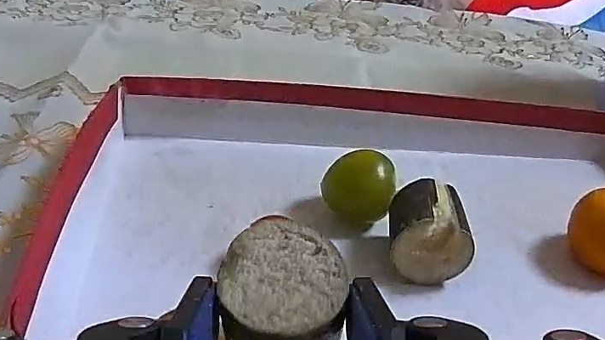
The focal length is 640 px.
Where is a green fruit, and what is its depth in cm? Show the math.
Pixel: (361, 182)
Endpoints: (343, 218), (376, 151)
Apparent size = √((376 − 343)² + (218 − 151)²) = 75 px
True size ≈ 3.4 cm
Distance = focal length × true size / apparent size = 640 × 3.4 / 75 = 29.0 cm
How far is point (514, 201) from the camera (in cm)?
32.4
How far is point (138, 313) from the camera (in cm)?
23.1
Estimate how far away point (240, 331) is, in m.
0.138
